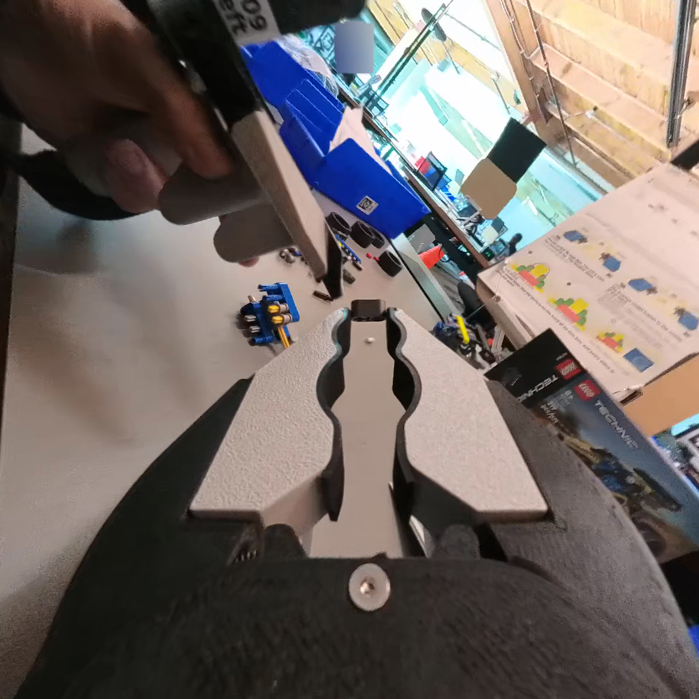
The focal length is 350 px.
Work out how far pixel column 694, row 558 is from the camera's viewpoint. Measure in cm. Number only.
131.7
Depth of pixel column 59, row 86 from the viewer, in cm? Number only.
16.5
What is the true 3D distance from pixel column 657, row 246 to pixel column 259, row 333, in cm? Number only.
64.7
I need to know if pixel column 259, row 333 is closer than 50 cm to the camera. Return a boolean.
true
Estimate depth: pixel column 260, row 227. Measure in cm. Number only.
18.7
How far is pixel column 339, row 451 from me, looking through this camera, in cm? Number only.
7.5
